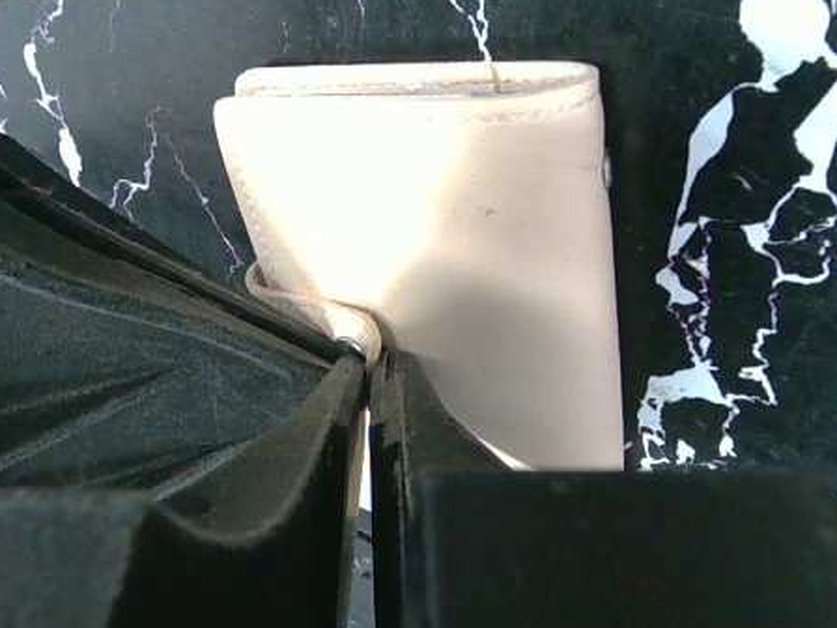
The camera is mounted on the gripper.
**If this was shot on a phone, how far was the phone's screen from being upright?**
43 degrees

